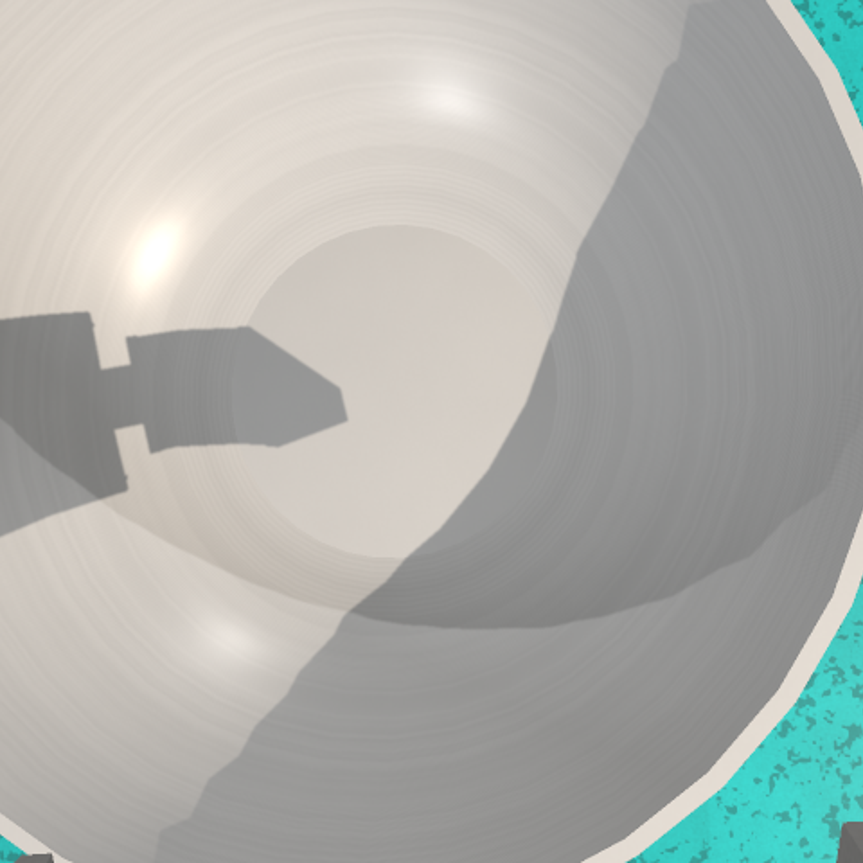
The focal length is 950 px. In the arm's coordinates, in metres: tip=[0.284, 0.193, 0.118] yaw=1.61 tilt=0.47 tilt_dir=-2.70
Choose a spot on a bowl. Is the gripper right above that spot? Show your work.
Bowl: pixel (346, 414)
Where the gripper would land: (537, 681)
Gap right in the picture ≈ -0.045 m
Gap up in the picture ≈ 0.058 m
Picture right, in the arm's axes = (cos(yaw), sin(yaw)) = (cos(1.61), sin(1.61)) = (-0.039, 0.999)
Picture up, in the arm's axes = (-sin(yaw), cos(yaw)) = (-0.999, -0.039)
Move = gap right · picture right + gap up · picture up = -0.045 · (-0.039, 0.999) + 0.058 · (-0.999, -0.039) = (-0.056, -0.047) m
Goal = tip + move = (0.284, 0.193) + (-0.056, -0.047) = (0.228, 0.146) m
Length of the move = √((-0.056)² + (-0.047)²) = 0.073 m
Lined up (within 0.02 m)? 0.073 ≥ 0.02, so no
